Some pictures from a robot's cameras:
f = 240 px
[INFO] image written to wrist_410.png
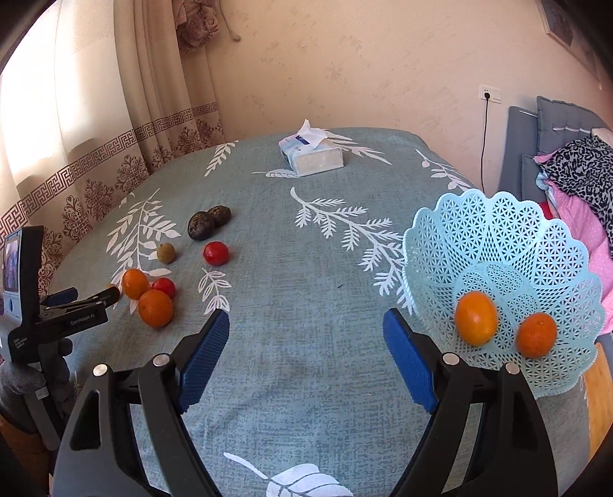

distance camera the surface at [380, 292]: 207 mm.
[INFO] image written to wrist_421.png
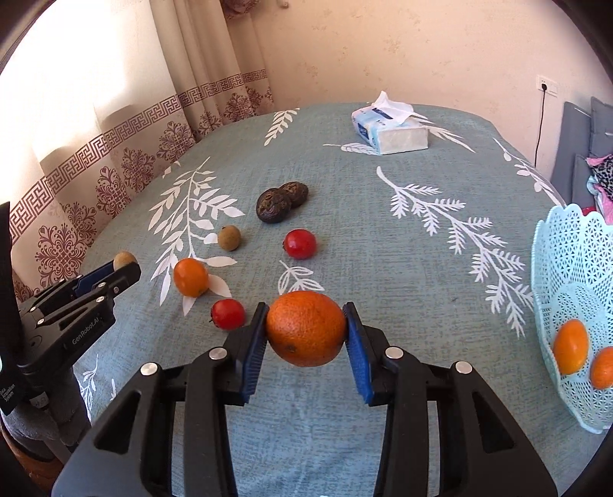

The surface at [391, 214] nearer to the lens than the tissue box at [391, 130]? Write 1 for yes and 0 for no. 1
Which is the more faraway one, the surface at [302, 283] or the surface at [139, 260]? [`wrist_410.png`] The surface at [139, 260].
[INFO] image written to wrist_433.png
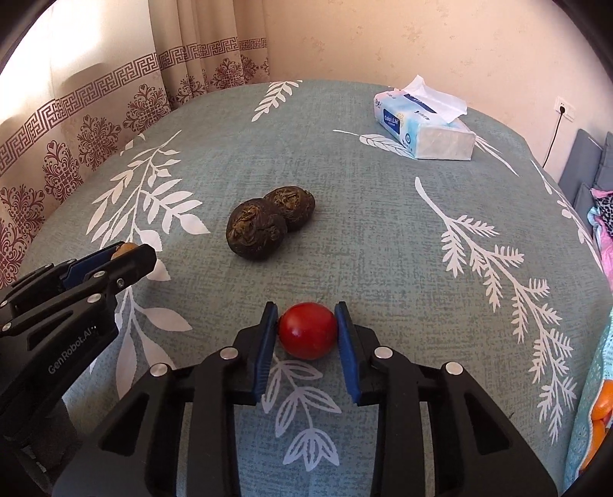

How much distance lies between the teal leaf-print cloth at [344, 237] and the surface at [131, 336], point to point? 170 mm.
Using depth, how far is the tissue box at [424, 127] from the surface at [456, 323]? 193 mm.
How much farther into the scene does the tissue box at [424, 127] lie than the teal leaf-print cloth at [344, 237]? 31 mm.
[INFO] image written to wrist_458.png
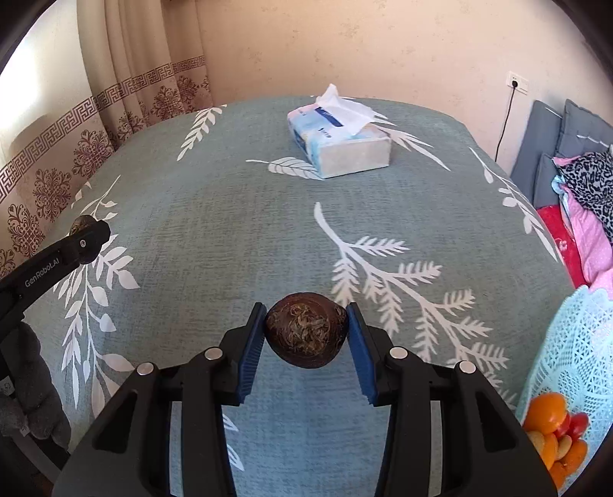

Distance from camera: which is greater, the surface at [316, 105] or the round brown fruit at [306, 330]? The surface at [316, 105].
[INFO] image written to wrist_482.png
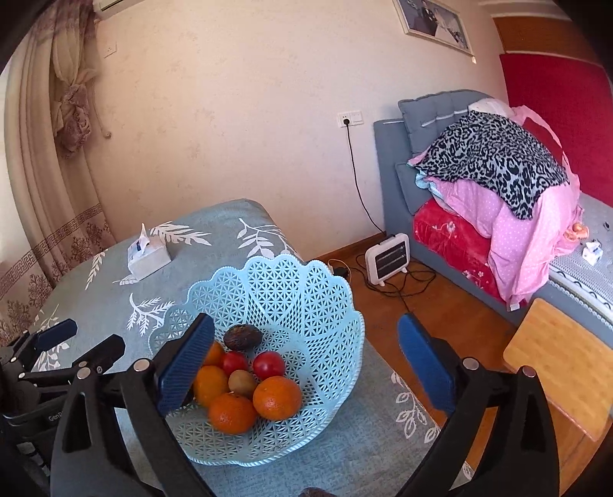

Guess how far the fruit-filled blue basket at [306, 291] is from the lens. 239 mm.
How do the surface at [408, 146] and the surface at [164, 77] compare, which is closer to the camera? The surface at [164, 77].
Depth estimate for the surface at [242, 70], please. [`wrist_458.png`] 779 mm.
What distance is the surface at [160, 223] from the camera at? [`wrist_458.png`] 230 mm.
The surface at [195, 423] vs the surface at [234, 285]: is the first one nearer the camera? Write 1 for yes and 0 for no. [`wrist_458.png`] 1
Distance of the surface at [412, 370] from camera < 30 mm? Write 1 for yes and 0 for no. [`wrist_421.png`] 0
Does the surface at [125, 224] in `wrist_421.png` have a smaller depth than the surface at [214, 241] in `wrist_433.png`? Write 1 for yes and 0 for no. 0
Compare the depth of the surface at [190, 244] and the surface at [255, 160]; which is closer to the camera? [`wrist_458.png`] The surface at [190, 244].
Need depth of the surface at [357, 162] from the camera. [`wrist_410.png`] 430 mm.
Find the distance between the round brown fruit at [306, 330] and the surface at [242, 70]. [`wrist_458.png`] 1102 mm.
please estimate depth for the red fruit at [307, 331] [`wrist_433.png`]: 102 mm.
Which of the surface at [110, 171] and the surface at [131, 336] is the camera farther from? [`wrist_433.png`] The surface at [110, 171].
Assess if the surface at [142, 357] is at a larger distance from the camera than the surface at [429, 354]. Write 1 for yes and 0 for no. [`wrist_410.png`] 1
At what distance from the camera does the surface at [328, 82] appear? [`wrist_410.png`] 942 mm.
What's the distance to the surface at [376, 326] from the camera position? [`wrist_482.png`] 1102 mm.
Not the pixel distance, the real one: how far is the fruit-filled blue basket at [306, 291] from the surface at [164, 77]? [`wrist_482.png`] 1334 mm.
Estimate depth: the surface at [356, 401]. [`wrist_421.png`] 128 mm.
